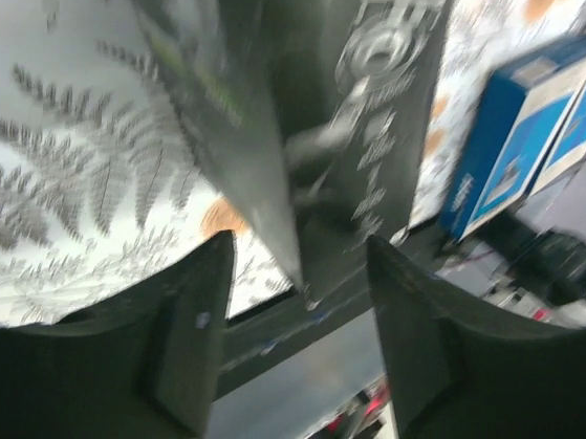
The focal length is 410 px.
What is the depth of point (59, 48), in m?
0.143
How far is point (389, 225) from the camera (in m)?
0.159
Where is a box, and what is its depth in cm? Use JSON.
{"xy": [532, 92], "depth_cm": 31.8}
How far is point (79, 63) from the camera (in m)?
0.150
